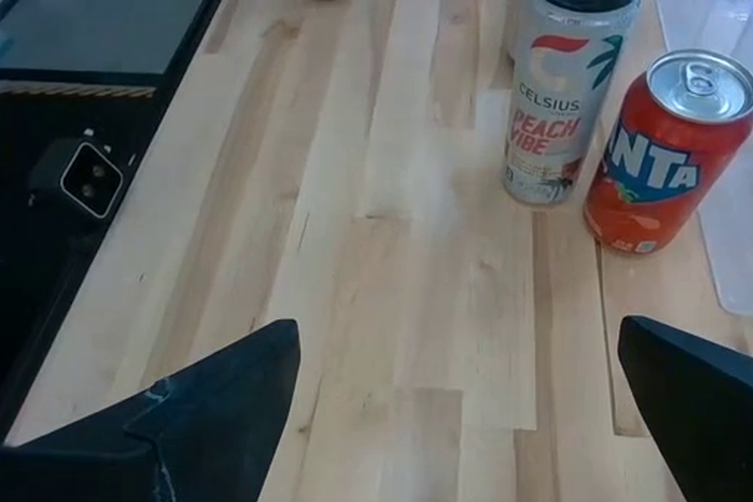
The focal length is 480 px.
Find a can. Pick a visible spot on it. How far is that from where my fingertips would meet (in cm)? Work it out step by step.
Where the fingertips would meet: pixel (470, 345), depth ≈ 10.9 cm
Can: pixel (683, 130), depth ≈ 23.2 cm
Forward = object depth − fingertip depth = 23.2 − 10.9 = 12.3 cm
Right of the fingertips ≈ 11.6 cm
Down from the fingertips ≈ -8.4 cm
Straight-line distance = √(forward² + right² + down²) = √(12.3² + 11.6² + (-8.4)²) = 18.9 cm
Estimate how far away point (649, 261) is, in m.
0.327
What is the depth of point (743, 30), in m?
0.432
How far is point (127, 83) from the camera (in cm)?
175.7
